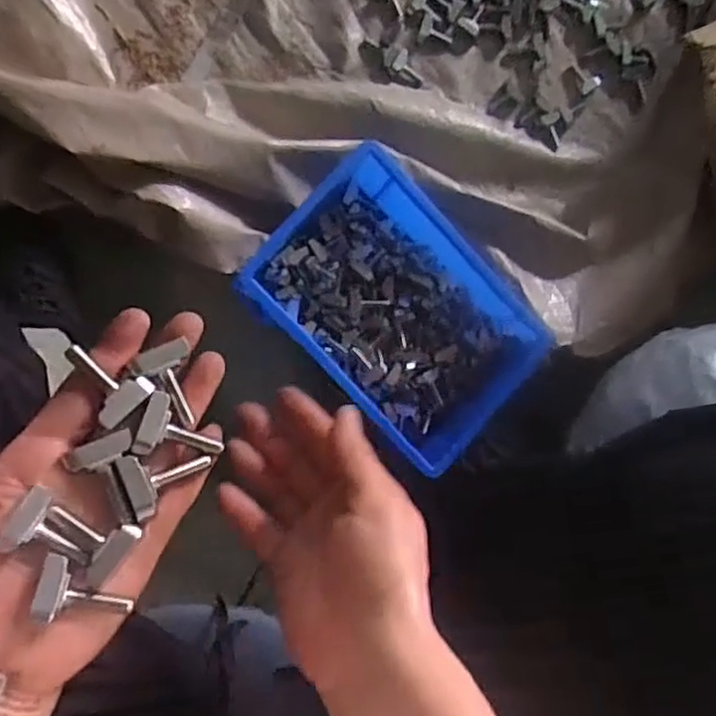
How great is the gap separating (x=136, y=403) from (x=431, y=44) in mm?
549

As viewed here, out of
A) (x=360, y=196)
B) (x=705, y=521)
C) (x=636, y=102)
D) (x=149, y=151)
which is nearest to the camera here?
(x=705, y=521)

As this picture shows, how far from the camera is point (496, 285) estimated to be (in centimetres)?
63.2

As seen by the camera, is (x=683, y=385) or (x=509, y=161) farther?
(x=509, y=161)

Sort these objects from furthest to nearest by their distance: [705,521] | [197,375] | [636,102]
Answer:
[636,102], [705,521], [197,375]

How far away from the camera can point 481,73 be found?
2.251 feet

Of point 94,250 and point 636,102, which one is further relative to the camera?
point 636,102

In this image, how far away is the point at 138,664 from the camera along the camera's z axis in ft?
1.174

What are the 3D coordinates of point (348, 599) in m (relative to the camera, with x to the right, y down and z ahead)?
(-0.004, 0.096, 0.268)

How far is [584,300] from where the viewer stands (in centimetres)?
67.5

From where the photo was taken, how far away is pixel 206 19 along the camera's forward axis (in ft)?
2.096

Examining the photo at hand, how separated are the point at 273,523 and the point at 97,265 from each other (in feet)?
1.171

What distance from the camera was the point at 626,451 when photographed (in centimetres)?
43.4

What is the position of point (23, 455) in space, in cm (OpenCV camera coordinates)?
(-13.1, 3.8, 26.4)

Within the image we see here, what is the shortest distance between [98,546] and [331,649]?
0.100m

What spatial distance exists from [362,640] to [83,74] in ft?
1.875

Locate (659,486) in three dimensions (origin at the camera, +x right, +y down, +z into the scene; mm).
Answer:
(185, 79, 413)

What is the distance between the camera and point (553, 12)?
701mm

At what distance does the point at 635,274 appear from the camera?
0.677m

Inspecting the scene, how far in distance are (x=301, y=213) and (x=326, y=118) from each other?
0.119m

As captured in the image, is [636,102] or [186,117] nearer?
[186,117]

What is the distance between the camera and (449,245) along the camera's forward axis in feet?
2.090

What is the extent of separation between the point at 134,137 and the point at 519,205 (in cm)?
36.9
